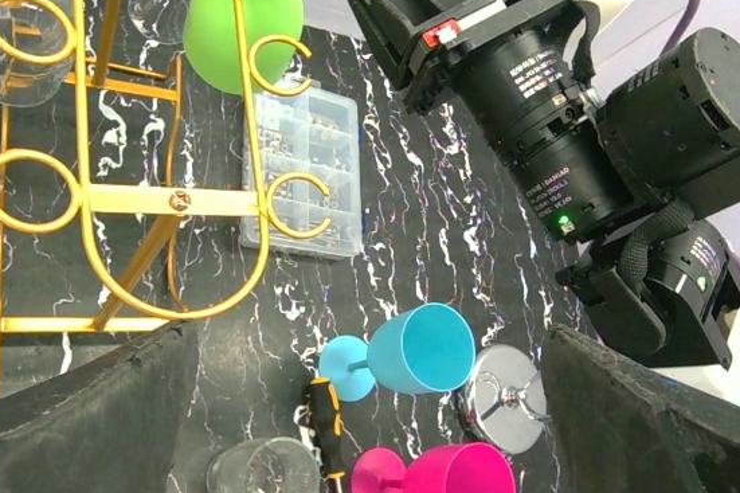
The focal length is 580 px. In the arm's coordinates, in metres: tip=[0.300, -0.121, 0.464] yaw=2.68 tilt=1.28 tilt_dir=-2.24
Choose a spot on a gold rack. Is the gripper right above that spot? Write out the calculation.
Gold rack: at (167, 202)
Spot straight below the gripper: (84, 431)
Gap right in the image ≈ -0.027 m (as if seen from straight overhead; perspective puts the point's pixel right of the landing spot)
Gap up in the image ≈ 0.078 m
Image right, in the arm's axes = (cos(yaw), sin(yaw)) = (cos(2.68), sin(2.68)) = (-0.895, 0.445)
Image up, in the arm's axes = (-sin(yaw), cos(yaw)) = (-0.445, -0.895)
Move = gap right × image right + gap up × image up = -0.027 × (-0.895, 0.445) + 0.078 × (-0.445, -0.895) = (-0.011, -0.082) m
Goal = tip + move = (0.300, -0.121) + (-0.011, -0.082) = (0.289, -0.203) m
Distance to move = √((-0.011)² + (-0.082)²) = 0.083 m
Lined up (within 0.02 m)? 0.083 ≥ 0.02, so no
